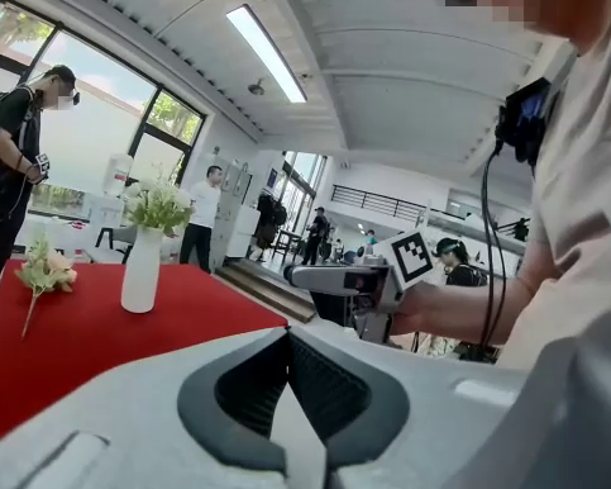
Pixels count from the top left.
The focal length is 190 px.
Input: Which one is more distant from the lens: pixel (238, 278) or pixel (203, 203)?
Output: pixel (238, 278)
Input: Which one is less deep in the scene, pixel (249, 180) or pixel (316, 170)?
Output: pixel (249, 180)
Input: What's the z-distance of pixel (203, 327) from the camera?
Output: 0.48m
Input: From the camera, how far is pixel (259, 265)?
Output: 3.80m
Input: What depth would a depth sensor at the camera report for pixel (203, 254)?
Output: 2.44m
